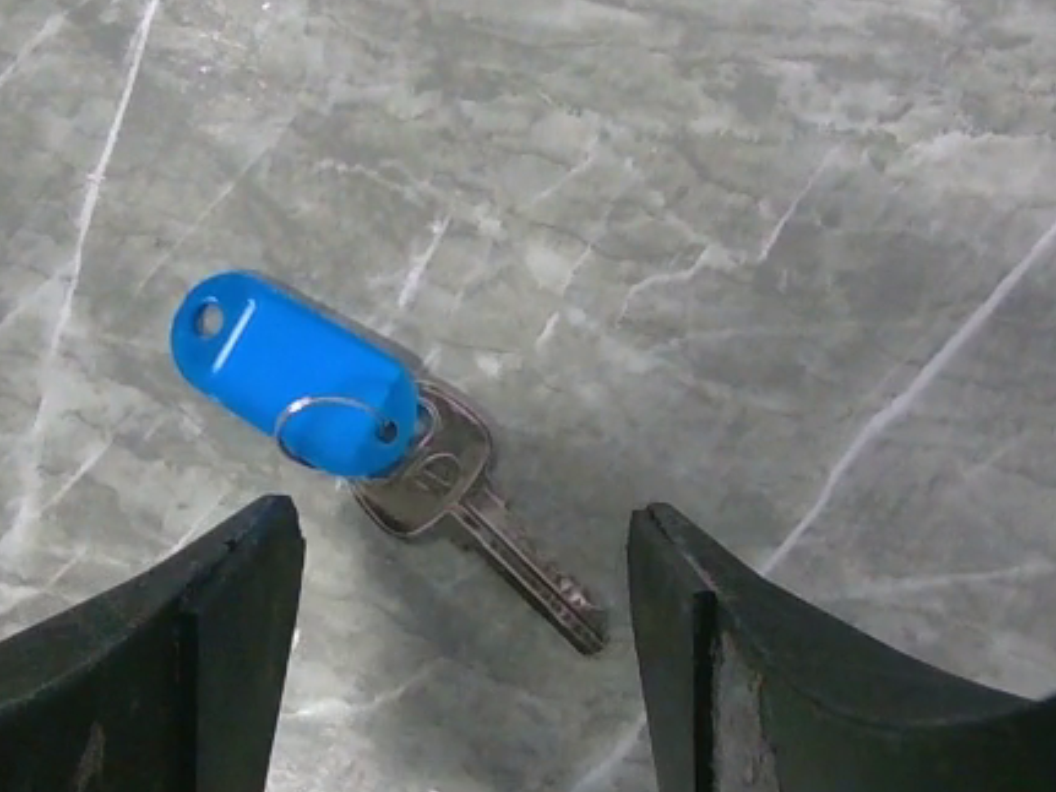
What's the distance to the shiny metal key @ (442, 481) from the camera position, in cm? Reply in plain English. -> The shiny metal key @ (442, 481) lies at roughly 16 centimeters from the camera.
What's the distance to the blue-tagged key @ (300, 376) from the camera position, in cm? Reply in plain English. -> The blue-tagged key @ (300, 376) lies at roughly 16 centimeters from the camera.
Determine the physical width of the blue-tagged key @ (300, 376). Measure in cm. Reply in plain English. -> The real width of the blue-tagged key @ (300, 376) is roughly 2 centimeters.
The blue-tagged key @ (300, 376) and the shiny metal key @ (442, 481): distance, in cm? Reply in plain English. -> The segment joining the blue-tagged key @ (300, 376) and the shiny metal key @ (442, 481) has a length of 3 centimeters.
